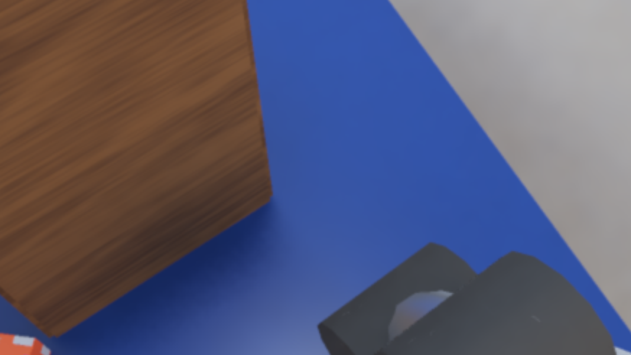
The spot at pixel (97,270): how much farther than the spot at pixel (432,274), in inches? A rough figure will do. Tell me briefly.
Answer: My estimate is 5 inches.
The spot at pixel (355,205): how much farther than the spot at pixel (253,143), in inches? A rough figure will do. Tell me briefly.
Answer: My estimate is 4 inches.
The spot at pixel (546,26): how much farther than the spot at pixel (277,179), in inches? A rough figure will do. Tell me briefly.
Answer: My estimate is 7 inches.
